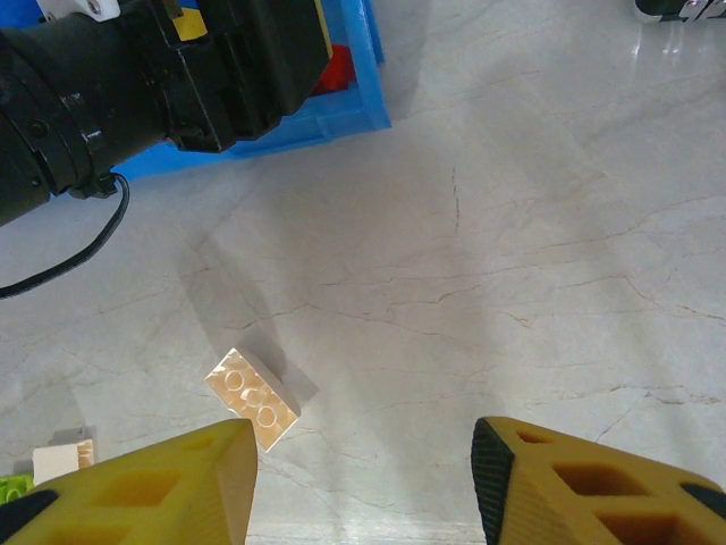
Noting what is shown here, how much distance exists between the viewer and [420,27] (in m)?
0.316

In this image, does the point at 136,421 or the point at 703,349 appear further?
the point at 136,421

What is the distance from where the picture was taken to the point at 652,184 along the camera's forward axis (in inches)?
10.72

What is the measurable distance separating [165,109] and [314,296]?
15.8cm

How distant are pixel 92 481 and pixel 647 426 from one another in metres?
0.291

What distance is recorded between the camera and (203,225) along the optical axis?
0.335m

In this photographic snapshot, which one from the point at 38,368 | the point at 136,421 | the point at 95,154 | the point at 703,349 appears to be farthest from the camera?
the point at 38,368

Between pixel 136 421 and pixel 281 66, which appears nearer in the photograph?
pixel 281 66

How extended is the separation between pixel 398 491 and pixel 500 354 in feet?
0.358

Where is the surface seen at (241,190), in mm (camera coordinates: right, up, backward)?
(-87, 62, -332)

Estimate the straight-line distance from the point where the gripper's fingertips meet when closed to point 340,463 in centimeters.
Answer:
22.1

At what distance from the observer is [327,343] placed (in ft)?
1.001

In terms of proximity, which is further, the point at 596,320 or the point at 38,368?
the point at 38,368

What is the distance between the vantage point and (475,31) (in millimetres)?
307

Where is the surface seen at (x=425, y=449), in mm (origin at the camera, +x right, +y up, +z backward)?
(44, -112, -284)

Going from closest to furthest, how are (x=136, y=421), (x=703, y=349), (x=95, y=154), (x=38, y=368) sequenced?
(x=95, y=154) → (x=703, y=349) → (x=136, y=421) → (x=38, y=368)

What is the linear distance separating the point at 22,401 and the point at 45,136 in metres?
0.295

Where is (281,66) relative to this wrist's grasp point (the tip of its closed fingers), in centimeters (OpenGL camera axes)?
(-3.3, 12.2, -9.3)

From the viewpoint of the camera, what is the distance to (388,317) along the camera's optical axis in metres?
0.298

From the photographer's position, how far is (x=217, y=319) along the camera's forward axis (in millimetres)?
324

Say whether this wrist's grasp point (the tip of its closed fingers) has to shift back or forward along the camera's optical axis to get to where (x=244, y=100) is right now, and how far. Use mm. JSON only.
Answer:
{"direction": "forward", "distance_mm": 93}

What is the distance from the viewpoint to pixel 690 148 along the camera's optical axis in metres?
0.270

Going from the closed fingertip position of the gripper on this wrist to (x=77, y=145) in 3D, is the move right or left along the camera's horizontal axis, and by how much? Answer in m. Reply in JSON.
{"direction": "left", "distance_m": 0.105}

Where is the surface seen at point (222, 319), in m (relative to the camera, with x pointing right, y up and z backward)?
(-0.098, -0.033, -0.323)

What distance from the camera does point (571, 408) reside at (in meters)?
0.269

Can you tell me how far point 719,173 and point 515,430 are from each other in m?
0.277
